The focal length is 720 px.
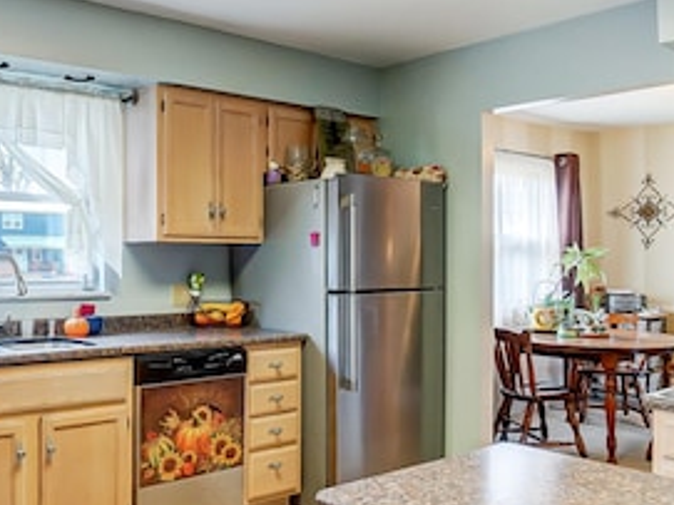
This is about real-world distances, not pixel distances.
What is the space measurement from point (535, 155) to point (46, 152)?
511 cm

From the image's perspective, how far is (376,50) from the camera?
4.38 m

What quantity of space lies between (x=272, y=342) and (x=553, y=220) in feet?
15.1

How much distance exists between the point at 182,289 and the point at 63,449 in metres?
1.40

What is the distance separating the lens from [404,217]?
13.3ft

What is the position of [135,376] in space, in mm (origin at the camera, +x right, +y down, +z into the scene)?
(-882, 547, 3051)

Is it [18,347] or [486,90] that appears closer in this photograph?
[18,347]

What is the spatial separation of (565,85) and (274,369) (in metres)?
1.99

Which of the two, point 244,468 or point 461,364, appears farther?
point 461,364

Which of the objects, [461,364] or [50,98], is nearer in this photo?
[50,98]

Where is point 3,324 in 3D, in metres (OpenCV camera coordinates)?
(-1.57, 0.34, 3.16)

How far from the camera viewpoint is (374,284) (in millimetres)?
3905

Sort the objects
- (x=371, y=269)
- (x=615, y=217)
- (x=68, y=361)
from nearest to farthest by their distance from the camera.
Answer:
1. (x=68, y=361)
2. (x=371, y=269)
3. (x=615, y=217)

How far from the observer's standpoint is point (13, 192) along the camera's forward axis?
3285 mm

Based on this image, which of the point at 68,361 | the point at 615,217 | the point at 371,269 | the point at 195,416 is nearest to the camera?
the point at 68,361

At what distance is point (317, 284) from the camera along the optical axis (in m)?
3.83

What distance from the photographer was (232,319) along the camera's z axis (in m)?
4.05

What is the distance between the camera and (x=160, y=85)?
360 centimetres

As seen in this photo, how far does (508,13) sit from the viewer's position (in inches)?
150

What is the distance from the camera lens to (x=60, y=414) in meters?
2.77

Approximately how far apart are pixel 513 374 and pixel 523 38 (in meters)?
2.28

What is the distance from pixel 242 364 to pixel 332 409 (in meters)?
0.58

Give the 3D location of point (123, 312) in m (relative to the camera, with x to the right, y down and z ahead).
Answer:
(-1.14, 0.32, 3.71)
